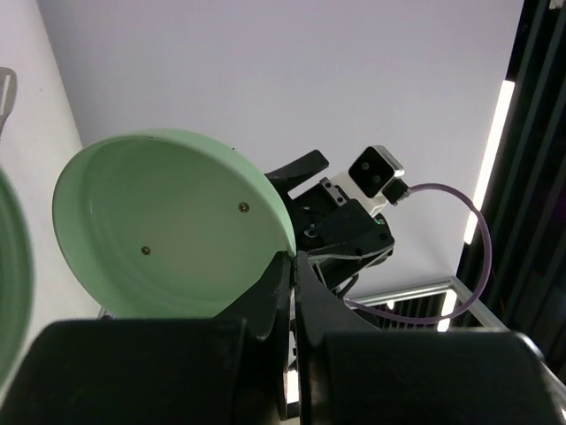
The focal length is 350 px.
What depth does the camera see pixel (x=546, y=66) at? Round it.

1.70 meters

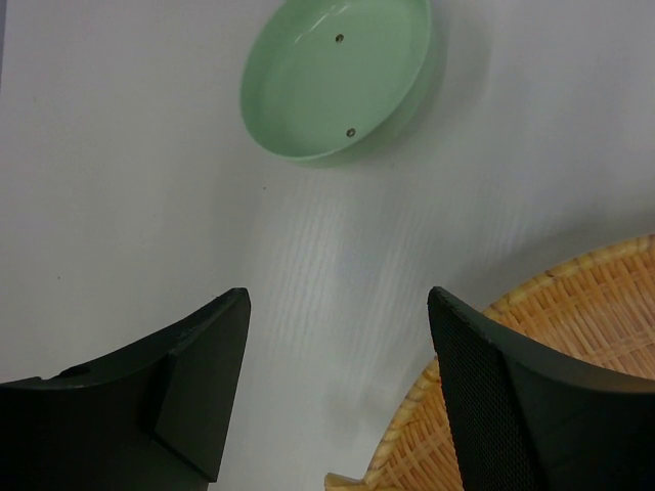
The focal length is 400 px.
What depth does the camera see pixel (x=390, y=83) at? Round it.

0.22 meters

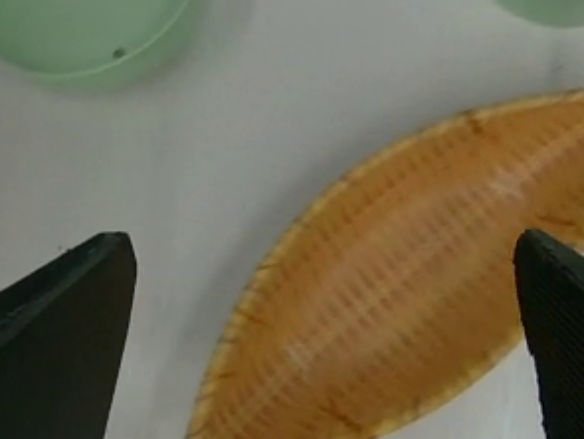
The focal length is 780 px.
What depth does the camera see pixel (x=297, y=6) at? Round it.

0.39 meters

